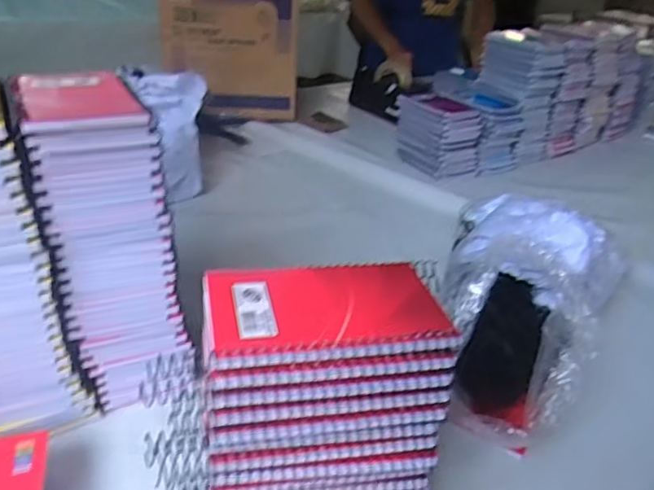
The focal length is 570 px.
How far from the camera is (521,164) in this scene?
1189mm

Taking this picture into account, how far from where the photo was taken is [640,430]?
3.171 ft

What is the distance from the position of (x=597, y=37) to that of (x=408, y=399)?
1095 millimetres

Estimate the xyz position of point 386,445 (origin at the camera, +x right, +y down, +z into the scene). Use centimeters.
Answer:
(3.4, 11.4, 32.5)

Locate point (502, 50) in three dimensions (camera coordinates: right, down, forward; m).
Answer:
(0.332, -0.370, 1.089)

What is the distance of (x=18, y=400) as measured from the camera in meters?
0.462

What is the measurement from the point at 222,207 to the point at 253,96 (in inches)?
15.82

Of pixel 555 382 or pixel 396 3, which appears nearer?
pixel 555 382

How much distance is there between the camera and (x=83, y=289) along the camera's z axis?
0.454 metres

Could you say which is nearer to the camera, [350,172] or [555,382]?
[555,382]

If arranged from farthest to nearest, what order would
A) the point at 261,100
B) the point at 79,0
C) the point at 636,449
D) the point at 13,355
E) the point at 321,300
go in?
the point at 79,0, the point at 261,100, the point at 636,449, the point at 13,355, the point at 321,300

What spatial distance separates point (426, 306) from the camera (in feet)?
1.073

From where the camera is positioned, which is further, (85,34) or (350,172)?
(85,34)

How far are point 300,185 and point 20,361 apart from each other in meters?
0.679

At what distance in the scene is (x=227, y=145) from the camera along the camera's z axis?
114.3 centimetres

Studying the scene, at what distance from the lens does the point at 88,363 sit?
485 mm

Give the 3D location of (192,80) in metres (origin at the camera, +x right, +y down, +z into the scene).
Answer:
(-0.217, -0.265, 0.917)

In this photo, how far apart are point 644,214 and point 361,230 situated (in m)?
0.735

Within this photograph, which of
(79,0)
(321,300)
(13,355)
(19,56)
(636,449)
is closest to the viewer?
(321,300)

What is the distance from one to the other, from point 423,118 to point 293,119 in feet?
1.124

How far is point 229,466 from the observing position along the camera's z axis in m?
0.305

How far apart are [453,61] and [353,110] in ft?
1.784

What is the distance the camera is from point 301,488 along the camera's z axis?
0.330m
